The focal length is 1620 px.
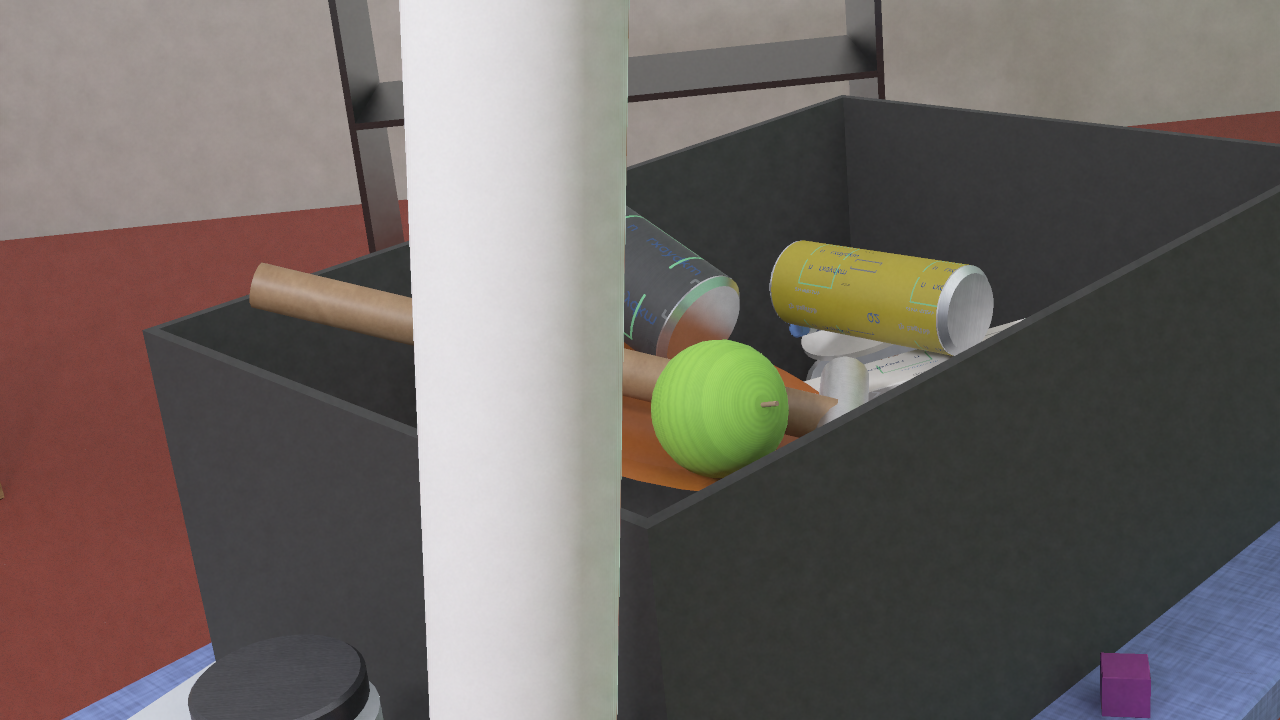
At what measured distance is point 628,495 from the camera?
44.70 inches

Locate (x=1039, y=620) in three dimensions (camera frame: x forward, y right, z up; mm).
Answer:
(834, 205, -134)

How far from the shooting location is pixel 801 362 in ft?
4.214

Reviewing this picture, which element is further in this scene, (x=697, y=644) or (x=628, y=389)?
(x=628, y=389)

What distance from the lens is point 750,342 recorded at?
4.058 ft

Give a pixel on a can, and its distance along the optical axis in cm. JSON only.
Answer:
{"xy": [882, 296], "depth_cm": 94.1}

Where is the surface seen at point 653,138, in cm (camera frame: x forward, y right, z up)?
(427.3, 3.6, 58.3)

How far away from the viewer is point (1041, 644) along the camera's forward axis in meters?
0.840

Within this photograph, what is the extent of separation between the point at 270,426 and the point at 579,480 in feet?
1.179

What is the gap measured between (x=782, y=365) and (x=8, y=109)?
3.468 meters

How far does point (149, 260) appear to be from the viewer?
13.143 ft

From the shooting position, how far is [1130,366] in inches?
33.32

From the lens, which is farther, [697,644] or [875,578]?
[875,578]

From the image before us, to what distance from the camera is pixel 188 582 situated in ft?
7.854

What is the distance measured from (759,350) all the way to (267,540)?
0.493 meters

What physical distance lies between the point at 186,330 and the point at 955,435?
43.0 centimetres

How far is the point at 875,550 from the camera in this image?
0.719 m

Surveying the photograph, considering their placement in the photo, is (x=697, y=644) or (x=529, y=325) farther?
(x=697, y=644)
